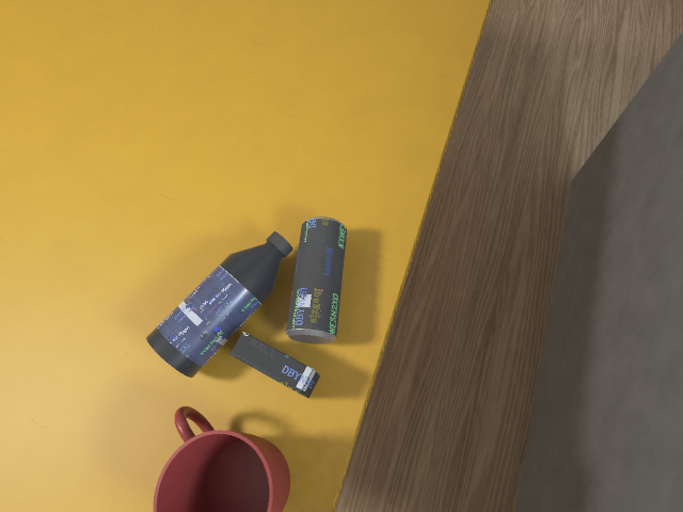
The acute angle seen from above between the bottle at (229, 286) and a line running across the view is 49 deg.
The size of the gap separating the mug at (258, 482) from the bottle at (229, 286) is 3cm.
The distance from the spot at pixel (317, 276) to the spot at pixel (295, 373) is 10cm.
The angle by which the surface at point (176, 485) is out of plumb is 2 deg.
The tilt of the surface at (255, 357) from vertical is 90 deg.
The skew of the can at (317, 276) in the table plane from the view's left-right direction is 85 deg.
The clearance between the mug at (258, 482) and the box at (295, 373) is 5cm.
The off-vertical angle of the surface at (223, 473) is 90 deg.
